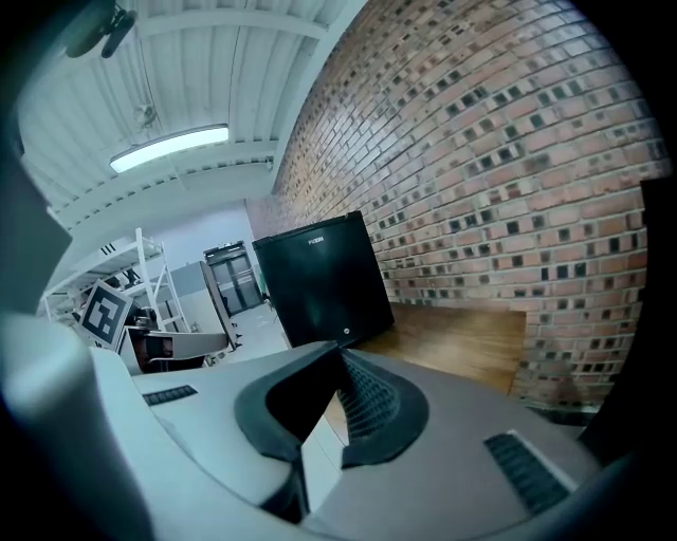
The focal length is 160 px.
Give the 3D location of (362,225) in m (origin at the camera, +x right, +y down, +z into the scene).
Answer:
(0.104, -0.145, 0.601)

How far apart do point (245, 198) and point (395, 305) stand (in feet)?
9.06

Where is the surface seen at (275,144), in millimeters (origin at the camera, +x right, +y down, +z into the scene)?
(-852, -1702, 1893)

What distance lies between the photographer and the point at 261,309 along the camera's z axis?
5.13 metres

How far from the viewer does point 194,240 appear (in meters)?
3.96

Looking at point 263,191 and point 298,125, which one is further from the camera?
point 263,191

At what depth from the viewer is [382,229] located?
0.91 m

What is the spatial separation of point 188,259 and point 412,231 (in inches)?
227.85

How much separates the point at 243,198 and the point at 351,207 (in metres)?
2.22

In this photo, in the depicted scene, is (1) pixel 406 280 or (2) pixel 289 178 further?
(2) pixel 289 178

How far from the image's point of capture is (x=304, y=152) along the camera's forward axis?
1.33 meters

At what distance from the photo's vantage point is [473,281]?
55.7 cm

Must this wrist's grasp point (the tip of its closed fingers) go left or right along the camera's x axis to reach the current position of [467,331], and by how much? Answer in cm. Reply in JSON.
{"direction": "right", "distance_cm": 42.9}

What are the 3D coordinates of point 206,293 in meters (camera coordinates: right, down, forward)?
(-2.347, 0.551, 2.436)

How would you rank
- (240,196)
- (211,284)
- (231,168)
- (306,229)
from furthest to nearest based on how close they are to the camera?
1. (211,284)
2. (240,196)
3. (231,168)
4. (306,229)

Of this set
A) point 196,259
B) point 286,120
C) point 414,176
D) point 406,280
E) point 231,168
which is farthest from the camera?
point 196,259

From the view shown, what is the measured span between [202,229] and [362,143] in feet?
17.84

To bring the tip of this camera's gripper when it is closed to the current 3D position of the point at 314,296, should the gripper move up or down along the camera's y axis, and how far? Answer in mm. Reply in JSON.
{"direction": "down", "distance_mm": 63}

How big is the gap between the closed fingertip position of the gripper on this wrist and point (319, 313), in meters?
0.46

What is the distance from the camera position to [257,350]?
239.2 centimetres

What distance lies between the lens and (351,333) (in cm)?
57.2

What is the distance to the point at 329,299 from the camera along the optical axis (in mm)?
559

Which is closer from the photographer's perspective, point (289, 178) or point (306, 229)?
point (306, 229)

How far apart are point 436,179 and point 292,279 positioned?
2.324 ft

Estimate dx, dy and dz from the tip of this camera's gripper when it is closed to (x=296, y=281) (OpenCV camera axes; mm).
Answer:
(-125, 10, 430)

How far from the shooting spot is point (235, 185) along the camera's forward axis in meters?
2.05

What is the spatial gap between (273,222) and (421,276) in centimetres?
287.5
